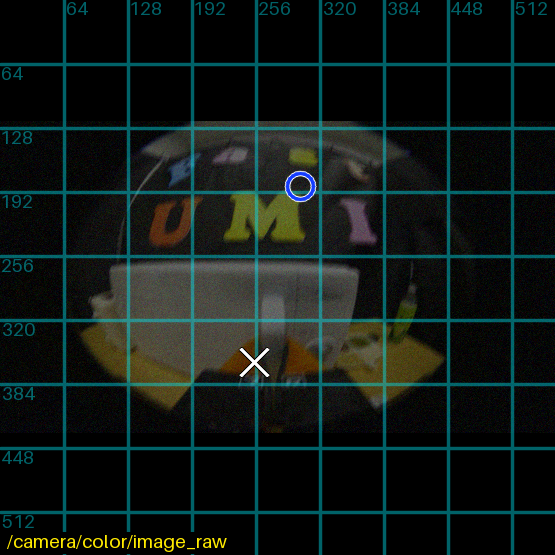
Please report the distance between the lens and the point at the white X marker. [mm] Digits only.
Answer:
90
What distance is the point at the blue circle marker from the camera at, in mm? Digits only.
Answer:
519
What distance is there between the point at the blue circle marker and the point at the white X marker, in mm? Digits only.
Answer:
738
